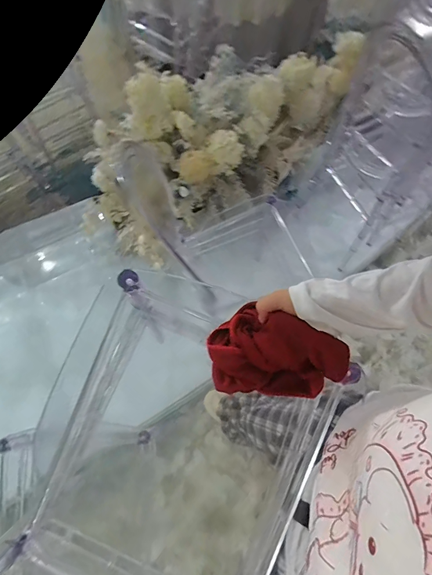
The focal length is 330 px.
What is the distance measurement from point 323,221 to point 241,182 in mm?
476

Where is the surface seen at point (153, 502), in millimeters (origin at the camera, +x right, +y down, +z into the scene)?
(-229, 790, 1205)

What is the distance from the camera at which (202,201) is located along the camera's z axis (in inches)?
57.64

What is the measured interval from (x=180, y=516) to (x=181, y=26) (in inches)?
95.51

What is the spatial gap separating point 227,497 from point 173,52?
2.252m

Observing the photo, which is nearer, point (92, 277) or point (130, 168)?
point (130, 168)

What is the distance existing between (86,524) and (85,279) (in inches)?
37.28

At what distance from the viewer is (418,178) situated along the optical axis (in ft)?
3.417

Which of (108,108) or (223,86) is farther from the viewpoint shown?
(108,108)

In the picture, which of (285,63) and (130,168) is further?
(285,63)

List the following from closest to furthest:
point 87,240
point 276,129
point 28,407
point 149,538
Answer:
point 149,538 < point 28,407 < point 276,129 < point 87,240

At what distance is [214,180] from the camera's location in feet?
4.699

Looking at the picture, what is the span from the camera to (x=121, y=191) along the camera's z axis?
1.383m

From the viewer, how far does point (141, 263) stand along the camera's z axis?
58.59 inches

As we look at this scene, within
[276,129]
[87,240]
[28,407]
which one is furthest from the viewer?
[87,240]

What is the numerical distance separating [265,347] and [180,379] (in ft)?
3.187

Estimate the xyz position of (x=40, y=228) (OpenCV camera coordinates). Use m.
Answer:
(-0.968, -0.325, 1.807)

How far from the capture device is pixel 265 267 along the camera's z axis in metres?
1.446

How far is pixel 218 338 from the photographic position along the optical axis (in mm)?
414

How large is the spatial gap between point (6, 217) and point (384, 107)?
2.068 metres

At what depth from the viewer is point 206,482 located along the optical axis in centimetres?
122.4

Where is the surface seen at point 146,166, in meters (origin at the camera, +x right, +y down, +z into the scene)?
(-0.285, -0.495, 1.335)

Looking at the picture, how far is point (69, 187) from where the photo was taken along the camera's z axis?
2.212m
